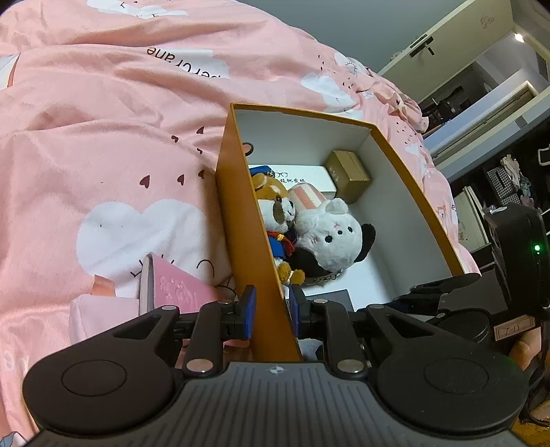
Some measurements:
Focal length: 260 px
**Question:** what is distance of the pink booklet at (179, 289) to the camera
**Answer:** Roughly 19.6 cm.

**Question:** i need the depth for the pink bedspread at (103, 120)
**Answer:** Roughly 20.7 cm.

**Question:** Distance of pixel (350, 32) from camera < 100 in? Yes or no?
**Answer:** Yes.

